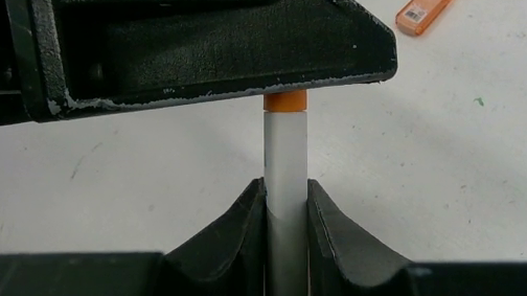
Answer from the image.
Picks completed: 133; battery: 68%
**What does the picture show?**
Black gripper fingers hold a white stick-like object with an orange end below a worn black object, over a pale surface with an orange item near the top right.

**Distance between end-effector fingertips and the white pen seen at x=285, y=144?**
3 centimetres

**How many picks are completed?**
133 picks are completed.

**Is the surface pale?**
Yes, the surface is pale.

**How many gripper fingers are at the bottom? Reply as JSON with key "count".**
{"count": 2}

